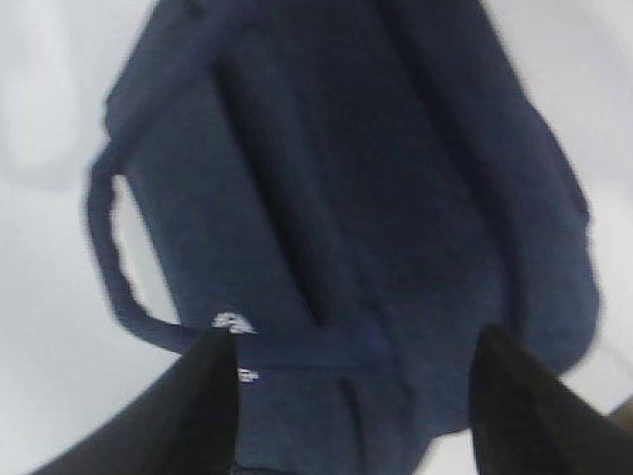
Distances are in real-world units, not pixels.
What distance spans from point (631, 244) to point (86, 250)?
1.188 ft

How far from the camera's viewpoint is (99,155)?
1.156 feet

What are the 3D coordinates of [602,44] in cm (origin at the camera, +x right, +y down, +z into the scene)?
(21.9, -14.8, 46.1)

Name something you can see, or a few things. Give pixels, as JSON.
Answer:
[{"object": "lunch bag", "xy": [344, 177]}]

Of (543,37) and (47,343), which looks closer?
(47,343)

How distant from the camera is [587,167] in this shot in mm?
438

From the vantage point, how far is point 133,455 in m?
0.08

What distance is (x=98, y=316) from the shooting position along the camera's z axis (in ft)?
1.13

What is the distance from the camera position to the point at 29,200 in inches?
13.61

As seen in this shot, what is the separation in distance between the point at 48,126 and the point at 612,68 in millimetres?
396

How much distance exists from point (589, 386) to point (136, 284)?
0.30 metres

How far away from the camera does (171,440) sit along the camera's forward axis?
0.268 ft

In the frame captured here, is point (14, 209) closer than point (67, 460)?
No

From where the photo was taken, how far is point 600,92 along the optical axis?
0.45m

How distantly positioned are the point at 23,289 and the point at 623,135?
0.41m

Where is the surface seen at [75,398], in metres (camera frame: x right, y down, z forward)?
(-0.125, 0.084, 0.336)

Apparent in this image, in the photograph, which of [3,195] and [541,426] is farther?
[3,195]

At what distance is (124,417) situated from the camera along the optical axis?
0.288 ft
